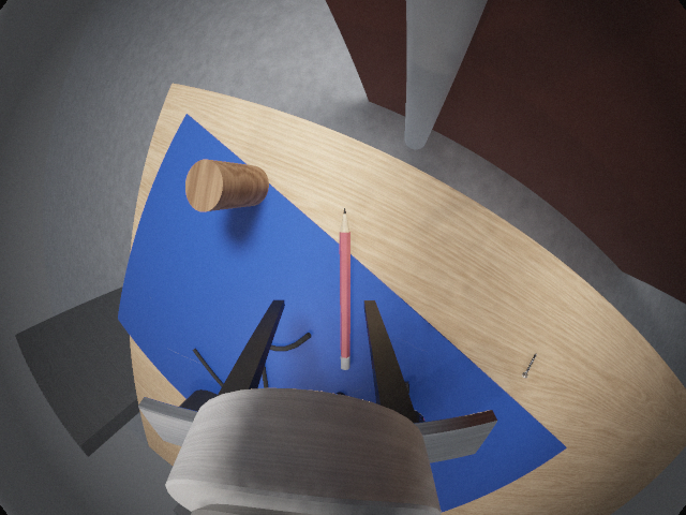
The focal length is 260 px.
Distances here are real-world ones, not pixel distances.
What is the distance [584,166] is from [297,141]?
0.685m

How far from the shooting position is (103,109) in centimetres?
131.7

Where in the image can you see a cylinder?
(225,186)

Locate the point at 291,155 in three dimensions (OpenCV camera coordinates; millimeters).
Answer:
(-43, -84, 203)

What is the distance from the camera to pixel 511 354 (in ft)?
0.654

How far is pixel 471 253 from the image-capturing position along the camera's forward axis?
7.47 inches

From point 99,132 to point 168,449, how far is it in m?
2.454

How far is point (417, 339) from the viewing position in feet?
0.699

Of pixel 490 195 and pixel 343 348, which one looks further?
pixel 490 195

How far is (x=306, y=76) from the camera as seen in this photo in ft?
3.265

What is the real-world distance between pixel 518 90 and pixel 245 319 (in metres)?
0.597

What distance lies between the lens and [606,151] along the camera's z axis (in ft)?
1.010

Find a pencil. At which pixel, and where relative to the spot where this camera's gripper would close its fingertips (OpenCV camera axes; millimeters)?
(345,292), offset (14, -1, 42)

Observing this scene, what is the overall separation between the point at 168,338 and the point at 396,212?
0.326 m

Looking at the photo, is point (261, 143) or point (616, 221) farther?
point (616, 221)

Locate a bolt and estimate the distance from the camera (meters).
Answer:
[525,373], 0.195 meters

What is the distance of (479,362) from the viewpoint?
0.682 ft

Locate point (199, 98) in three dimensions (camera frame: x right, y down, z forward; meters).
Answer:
(-0.147, -0.163, 0.207)

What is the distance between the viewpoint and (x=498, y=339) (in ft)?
0.654

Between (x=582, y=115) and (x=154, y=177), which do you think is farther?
(x=582, y=115)
